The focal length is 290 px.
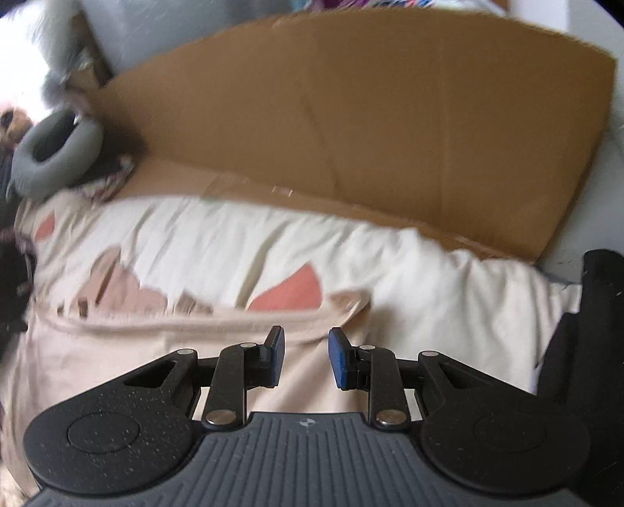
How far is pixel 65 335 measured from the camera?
0.30 m

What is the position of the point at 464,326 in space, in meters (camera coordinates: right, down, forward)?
(0.120, 0.048, 0.198)

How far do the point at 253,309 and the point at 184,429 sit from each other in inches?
8.14

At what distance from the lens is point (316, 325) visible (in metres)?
0.21

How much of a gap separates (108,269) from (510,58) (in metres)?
0.48

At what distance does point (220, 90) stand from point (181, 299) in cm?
24.7

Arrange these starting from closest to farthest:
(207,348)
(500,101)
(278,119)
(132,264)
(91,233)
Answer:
(500,101), (207,348), (278,119), (132,264), (91,233)

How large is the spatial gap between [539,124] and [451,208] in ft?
0.40

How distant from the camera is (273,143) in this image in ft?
1.04

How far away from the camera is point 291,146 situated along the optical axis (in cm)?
30.2

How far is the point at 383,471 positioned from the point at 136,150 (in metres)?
0.77

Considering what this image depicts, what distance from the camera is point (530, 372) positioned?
160 millimetres

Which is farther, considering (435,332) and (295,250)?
(295,250)

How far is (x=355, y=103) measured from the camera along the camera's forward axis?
8.04 inches

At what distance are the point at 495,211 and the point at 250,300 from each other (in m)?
0.23

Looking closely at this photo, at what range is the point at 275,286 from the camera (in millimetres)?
269

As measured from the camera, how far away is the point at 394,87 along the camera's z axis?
0.562 ft

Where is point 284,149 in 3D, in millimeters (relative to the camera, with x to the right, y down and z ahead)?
(-27, -131, 315)

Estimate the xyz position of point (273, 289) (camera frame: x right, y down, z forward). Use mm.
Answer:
(-31, 23, 268)

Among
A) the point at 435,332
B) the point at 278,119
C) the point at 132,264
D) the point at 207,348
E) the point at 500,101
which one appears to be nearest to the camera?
the point at 500,101

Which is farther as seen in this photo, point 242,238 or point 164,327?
point 242,238

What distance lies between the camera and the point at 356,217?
30.5 cm

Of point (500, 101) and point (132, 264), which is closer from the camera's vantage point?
point (500, 101)
